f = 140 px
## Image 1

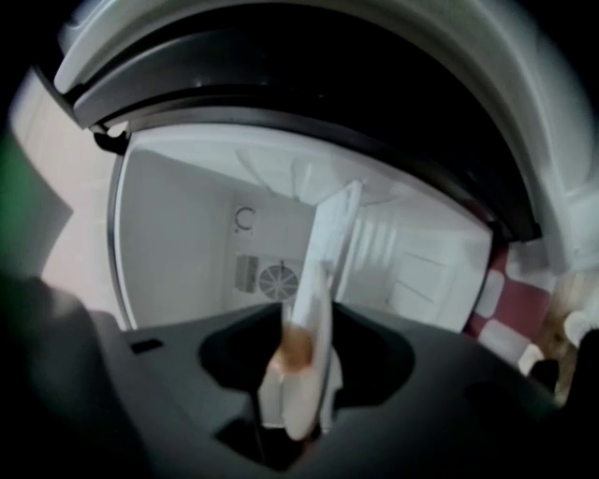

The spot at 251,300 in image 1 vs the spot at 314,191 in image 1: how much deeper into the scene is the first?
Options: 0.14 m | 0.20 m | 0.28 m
0.14 m

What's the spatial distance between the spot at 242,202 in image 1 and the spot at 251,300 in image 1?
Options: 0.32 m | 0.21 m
0.21 m

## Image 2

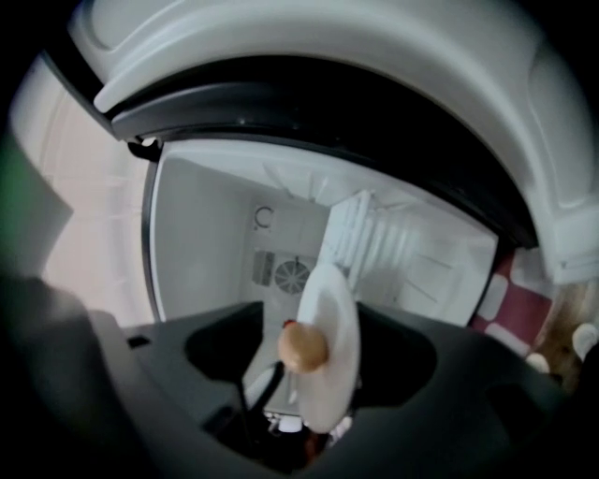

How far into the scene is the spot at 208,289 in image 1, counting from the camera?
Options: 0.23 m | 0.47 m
0.23 m

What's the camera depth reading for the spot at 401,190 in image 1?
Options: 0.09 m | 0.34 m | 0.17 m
0.09 m

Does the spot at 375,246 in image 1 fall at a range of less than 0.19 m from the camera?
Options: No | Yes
No

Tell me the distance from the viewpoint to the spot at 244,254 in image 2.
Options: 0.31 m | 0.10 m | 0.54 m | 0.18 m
0.31 m

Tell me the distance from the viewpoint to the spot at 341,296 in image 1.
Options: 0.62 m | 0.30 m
0.30 m

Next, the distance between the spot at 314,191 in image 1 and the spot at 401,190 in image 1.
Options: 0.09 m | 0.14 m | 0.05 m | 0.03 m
0.09 m

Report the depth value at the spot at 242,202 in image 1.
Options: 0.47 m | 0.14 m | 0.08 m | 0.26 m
0.26 m

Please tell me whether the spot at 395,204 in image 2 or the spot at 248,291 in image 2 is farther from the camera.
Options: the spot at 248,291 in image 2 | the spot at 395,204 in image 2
the spot at 248,291 in image 2

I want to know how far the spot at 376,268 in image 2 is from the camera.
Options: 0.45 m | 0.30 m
0.30 m

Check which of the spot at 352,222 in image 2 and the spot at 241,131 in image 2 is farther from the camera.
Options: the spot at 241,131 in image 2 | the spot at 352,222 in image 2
the spot at 352,222 in image 2

